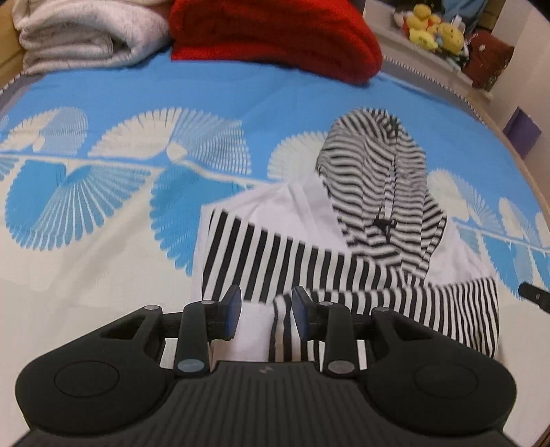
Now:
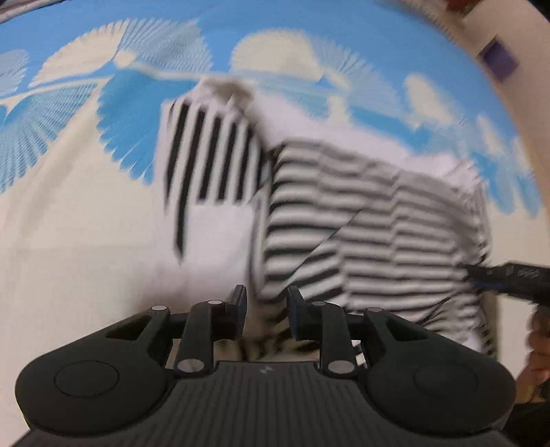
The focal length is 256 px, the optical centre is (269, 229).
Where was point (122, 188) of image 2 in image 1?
[168, 273]
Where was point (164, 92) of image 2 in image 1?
[209, 191]
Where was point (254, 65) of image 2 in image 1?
[288, 172]
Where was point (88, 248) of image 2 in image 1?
hidden
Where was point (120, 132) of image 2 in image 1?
[169, 224]
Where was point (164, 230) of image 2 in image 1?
hidden
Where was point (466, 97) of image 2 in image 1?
[489, 183]
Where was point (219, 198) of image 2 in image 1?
[246, 295]
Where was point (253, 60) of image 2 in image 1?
[287, 166]
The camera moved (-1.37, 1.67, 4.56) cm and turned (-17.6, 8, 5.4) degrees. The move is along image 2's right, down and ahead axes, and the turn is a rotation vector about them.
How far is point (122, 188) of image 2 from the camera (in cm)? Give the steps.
Match in image 1: (168, 273)
Lens distortion: too large to triangulate
Depth: about 18.1 cm
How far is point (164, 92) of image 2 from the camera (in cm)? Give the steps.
Match in image 1: (209, 191)
Lens distortion: too large to triangulate
Depth: about 21.6 cm
